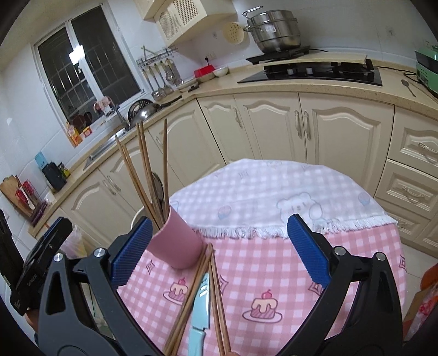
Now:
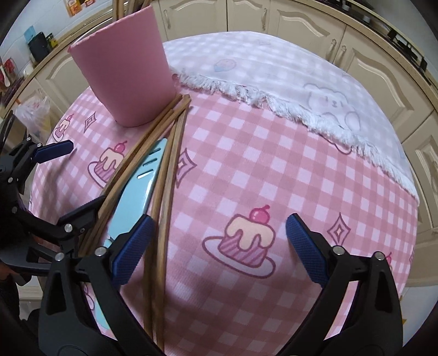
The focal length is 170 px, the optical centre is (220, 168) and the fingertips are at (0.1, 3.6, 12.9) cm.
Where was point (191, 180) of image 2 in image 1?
[228, 290]
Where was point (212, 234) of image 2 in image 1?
[246, 310]
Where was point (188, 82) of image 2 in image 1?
[207, 234]
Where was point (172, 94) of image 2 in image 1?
[201, 244]
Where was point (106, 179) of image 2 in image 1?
[180, 300]
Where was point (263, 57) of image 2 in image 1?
[246, 191]
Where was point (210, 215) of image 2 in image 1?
[242, 302]
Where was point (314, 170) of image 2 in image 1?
[292, 261]
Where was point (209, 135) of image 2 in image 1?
[230, 265]
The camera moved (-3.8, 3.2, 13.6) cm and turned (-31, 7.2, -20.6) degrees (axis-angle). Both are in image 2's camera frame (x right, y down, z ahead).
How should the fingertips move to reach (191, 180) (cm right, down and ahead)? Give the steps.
Match in image 1: (228, 290)
Lens distortion: too large to triangulate
Depth by eye ≈ 13.3 cm
Right of the camera = (x − centre x) × depth ÷ focal length = (191 − 220) × 13.3 ÷ 170 = -2.3 cm
Down from the camera = (y − centre y) × depth ÷ focal length = (180 − 168) × 13.3 ÷ 170 = 0.9 cm
From the fingertips = (right, down, depth) − fingertips = (-2.3, 0.9, 13.3) − (0.1, 3.6, 12.9) = (-2.4, -2.7, 0.4) cm
Between the fingers? no
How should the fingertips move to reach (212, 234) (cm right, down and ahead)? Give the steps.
Match in image 1: (246, 310)
Lens distortion: too large to triangulate
Depth by eye ≈ 11.5 cm
Right of the camera ≈ -0.6 cm
Down from the camera ≈ 4.7 cm
From the fingertips = (right, down, depth) − fingertips = (-0.6, 4.7, 11.5) − (0.1, 3.6, 12.9) = (-0.7, 1.1, -1.4) cm
Between the fingers? yes
